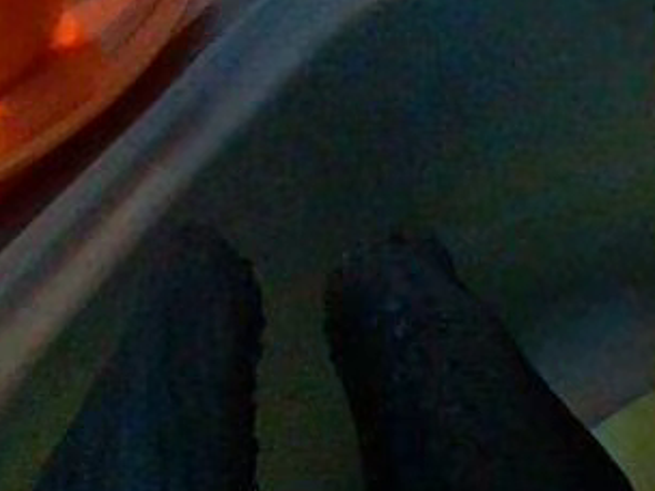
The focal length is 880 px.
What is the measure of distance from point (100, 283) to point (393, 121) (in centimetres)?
9.8

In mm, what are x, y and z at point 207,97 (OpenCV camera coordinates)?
(-28, -34, 194)

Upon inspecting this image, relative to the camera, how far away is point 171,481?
0.214 ft

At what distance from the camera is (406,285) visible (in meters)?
0.086

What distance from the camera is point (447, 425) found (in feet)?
0.233

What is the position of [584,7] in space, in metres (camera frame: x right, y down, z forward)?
(0.070, -0.065, 0.240)

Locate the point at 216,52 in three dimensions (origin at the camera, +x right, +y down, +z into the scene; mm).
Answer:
(-28, -48, 209)

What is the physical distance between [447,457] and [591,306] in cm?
22.6

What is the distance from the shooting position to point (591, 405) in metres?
0.284

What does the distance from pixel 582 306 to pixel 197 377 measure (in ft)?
0.745

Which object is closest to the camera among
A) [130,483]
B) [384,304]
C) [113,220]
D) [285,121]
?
[130,483]

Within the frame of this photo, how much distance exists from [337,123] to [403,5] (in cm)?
4.1

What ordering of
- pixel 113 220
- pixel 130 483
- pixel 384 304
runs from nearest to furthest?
pixel 130 483
pixel 384 304
pixel 113 220

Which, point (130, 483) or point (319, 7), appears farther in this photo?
point (319, 7)

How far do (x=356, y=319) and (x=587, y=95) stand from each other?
0.602ft

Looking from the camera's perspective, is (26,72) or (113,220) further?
(26,72)

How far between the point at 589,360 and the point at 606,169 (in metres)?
0.064

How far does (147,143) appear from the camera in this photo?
0.592 ft

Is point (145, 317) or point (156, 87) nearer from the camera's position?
point (145, 317)

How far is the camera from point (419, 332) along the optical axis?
80 millimetres

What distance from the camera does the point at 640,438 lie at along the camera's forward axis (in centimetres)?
27.5

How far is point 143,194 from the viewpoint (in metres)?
0.169

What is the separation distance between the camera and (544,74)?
0.245m
